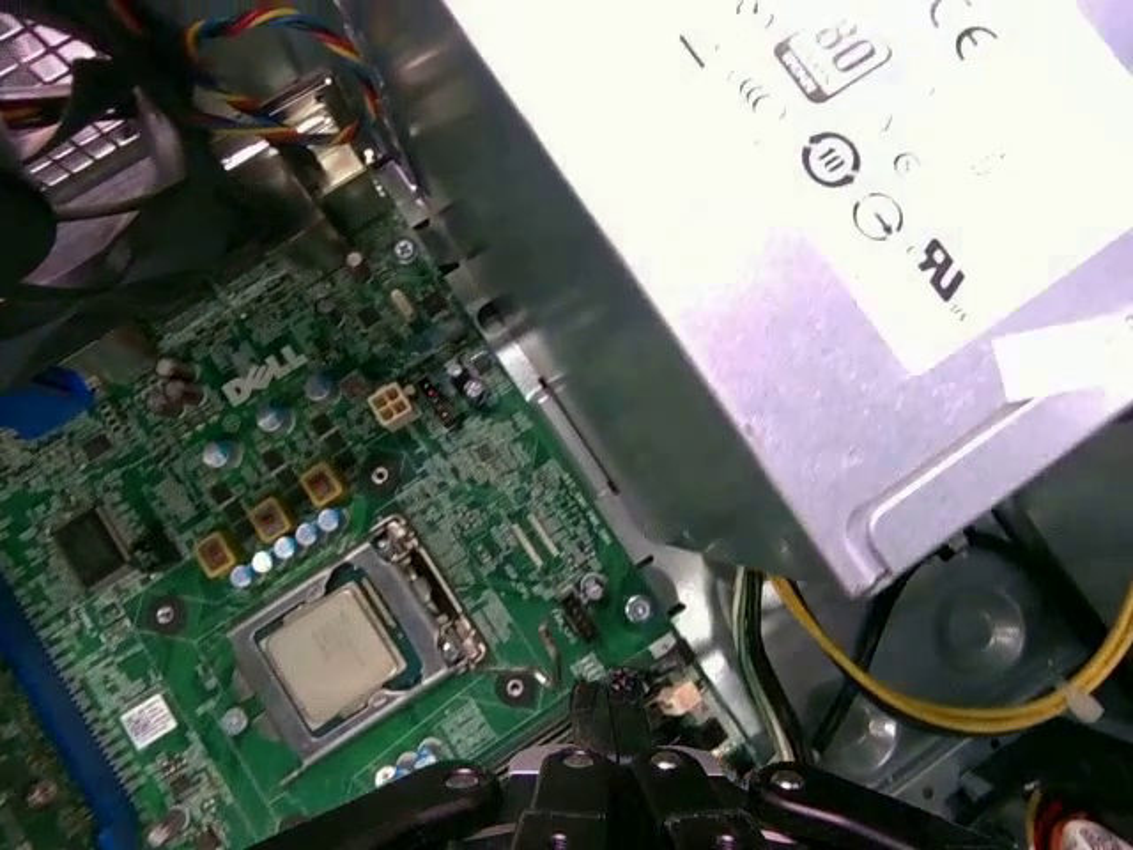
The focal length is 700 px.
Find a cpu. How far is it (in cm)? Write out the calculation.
Location: (339, 657)
Endpoints: (303, 606), (363, 704)
Span in pixels = sqrt((363 - 303)^2 + (704 - 606)^2) = 115 px
Physical span: about 3.3 cm
Depth = focal length * physical span / span in pixels = 700 * 3.3 / 115 = 20.1 cm
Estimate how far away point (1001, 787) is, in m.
0.197
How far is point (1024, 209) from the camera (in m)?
0.078
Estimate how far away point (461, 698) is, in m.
0.207
